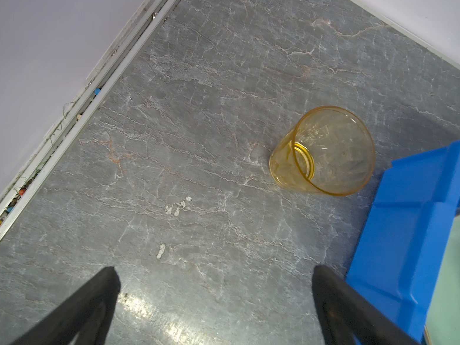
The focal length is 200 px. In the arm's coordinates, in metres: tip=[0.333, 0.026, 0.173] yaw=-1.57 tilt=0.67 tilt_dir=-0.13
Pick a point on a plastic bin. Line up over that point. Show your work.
Plastic bin: pixel (433, 182)
Spot straight below the gripper: (194, 236)
Offset right in the image ≈ 0.241 m
Offset up in the image ≈ 0.056 m
Image right, in the arm's axes = (cos(yaw), sin(yaw)) = (cos(-1.57), sin(-1.57)) = (0.001, -1.000)
Image up, in the arm's axes = (-sin(yaw), cos(yaw)) = (1.000, 0.001)
Move = offset right × image right + offset up × image up = 0.241 × (0.001, -1.000) + 0.056 × (1.000, 0.001) = (0.056, -0.241) m
Goal = tip + move = (0.333, 0.026) + (0.056, -0.241) = (0.389, -0.215) m
Distance to move = √(0.056² + (-0.241)²) = 0.247 m
Lined up before the move (within 0.02 m)? 0.247 ≥ 0.02, so no
